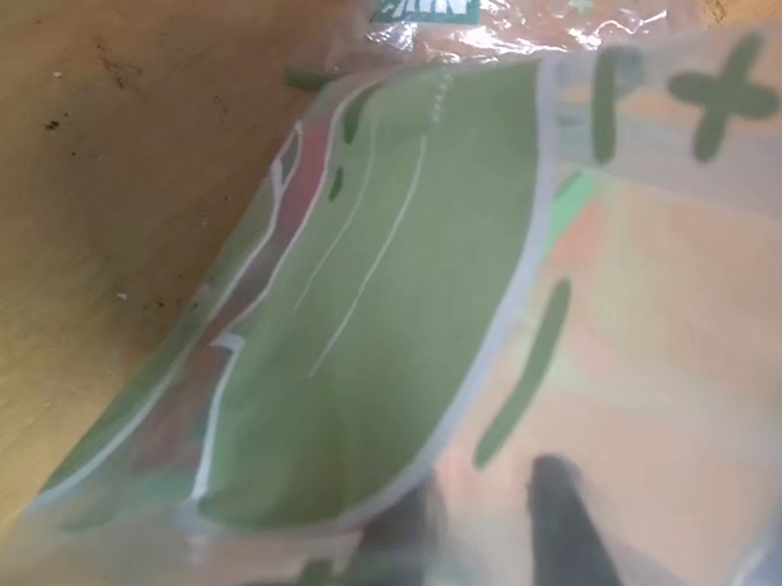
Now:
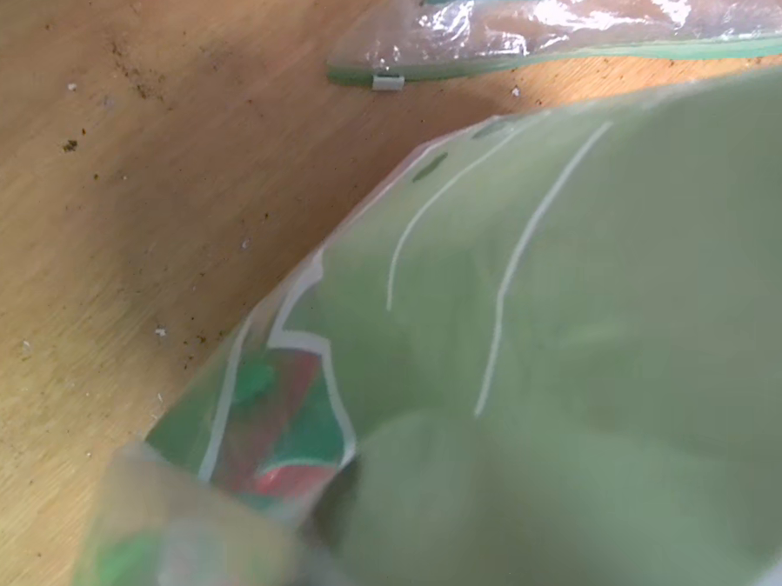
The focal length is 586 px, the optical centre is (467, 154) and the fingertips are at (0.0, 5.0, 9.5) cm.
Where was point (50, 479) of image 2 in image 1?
[10, 425]
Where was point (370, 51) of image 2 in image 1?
[326, 60]
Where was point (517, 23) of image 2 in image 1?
[454, 44]
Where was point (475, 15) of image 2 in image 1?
[417, 35]
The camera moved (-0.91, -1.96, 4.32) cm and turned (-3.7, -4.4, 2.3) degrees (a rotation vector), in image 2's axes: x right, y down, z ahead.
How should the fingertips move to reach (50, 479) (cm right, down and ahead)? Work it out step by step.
In image 1: (10, 425)
Lens distortion: small
Corrected for the turn = (10, 425) rotated by (3.7, 4.4, -2.3) degrees = (99, 383)
Disparity in y = 383 - 479 = -96 px
Pixels from centre = 383 - 154 = 229 px
Depth = (focal length · move down - pixels from centre · move ahead) / disparity = (586 · (-1.96) - 229 · 4.32) / (-96) = (-1148.56 - 989.28) / (-96) = -2137.84 / (-96) = 22.3 cm
Right of the camera ≈ -16.0 cm
Down from the camera ≈ 11.6 cm
Offset = (right, down, depth) - fingertips = (-16.0, 11.6, 22.3) - (0.0, 5.0, 9.5) = (-16.0, 6.6, 12.8) cm
Is that point where the fingertips would close? no
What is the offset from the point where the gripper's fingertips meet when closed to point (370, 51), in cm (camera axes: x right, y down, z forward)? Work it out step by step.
In image 1: (326, 60)
Lens distortion: small
Corrected for the turn = (326, 60) rotated by (3.7, 4.4, -2.3) degrees = (367, 27)
Disparity in y = 27 - 51 = -24 px
Pixels from centre = 27 - 154 = -127 px
Depth = (focal length · move down - pixels from centre · move ahead) / disparity = (586 · (-1.96) - (-127) · 4.32) / (-24) = (-1148.56 - (-548.64)) / (-24) = -599.92 / (-24) = 25.0 cm
Right of the camera ≈ -4.1 cm
Down from the camera ≈ -4.1 cm
Offset = (right, down, depth) - fingertips = (-4.1, -4.1, 25.0) - (0.0, 5.0, 9.5) = (-4.1, -9.1, 15.5) cm
Is that point where the fingertips would close? no
